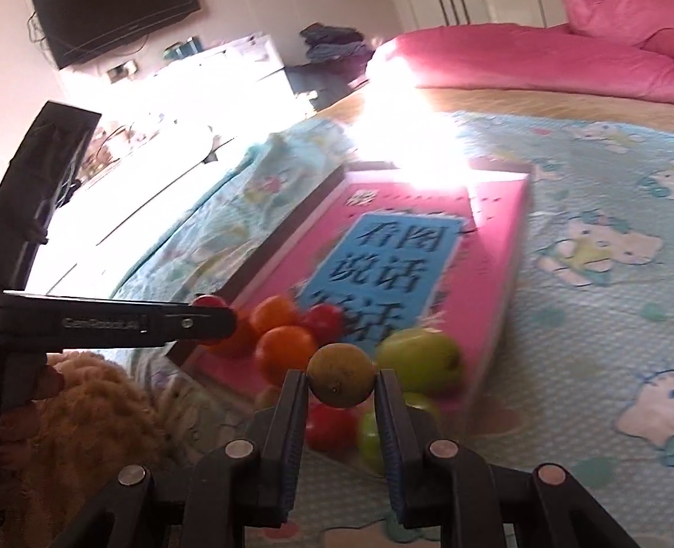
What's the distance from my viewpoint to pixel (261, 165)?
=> 54.2cm
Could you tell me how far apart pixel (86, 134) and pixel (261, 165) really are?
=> 43.8cm
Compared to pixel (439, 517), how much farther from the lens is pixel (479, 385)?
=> 11.3cm
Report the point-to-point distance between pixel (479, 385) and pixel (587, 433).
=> 7.0cm
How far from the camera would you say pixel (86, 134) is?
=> 11.9cm
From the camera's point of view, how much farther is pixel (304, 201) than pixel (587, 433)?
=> 22.5cm
